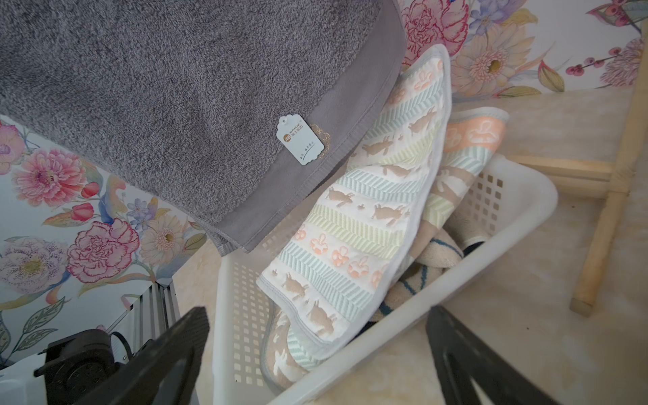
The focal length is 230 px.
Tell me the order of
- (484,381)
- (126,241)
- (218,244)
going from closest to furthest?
1. (484,381)
2. (218,244)
3. (126,241)

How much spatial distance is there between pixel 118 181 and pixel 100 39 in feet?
1.738

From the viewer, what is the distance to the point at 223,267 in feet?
1.108

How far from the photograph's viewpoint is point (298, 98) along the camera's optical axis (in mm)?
247

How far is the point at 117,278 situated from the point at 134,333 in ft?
0.529

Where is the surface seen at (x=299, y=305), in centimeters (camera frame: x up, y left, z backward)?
(-12.3, 2.0, -26.9)

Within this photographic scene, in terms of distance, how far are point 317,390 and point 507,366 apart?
0.150 meters

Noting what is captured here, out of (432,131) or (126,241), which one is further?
(126,241)

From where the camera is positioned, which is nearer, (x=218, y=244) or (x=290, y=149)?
(x=290, y=149)

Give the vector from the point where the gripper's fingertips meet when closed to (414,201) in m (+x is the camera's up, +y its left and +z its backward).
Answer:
(0.044, -0.094, -0.124)

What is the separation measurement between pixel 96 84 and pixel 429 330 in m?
0.282

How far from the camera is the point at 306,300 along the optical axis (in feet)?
0.868

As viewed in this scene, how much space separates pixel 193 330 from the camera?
87 mm

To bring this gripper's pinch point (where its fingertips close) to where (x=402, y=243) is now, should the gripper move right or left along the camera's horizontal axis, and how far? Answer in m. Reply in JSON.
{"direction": "right", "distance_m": 0.077}

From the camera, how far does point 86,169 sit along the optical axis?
1.755 feet

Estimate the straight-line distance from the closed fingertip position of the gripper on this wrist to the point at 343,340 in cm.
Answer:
11.4

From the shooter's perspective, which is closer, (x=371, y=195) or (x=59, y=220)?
(x=371, y=195)

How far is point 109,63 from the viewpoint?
0.182 meters

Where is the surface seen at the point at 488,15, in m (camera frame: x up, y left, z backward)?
(0.276, -0.287, -0.375)

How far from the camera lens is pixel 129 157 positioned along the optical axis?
212 mm

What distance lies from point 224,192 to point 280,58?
0.146m

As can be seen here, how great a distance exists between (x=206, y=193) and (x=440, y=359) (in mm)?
244

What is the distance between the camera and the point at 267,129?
0.825 ft

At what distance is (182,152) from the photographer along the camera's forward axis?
22.7cm

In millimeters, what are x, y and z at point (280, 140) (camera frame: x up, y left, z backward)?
(57, 41, -257)

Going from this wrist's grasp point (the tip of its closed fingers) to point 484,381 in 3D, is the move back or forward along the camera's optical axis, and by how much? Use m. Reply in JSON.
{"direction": "back", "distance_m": 0.029}

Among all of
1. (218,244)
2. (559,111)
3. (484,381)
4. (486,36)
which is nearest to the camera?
(484,381)
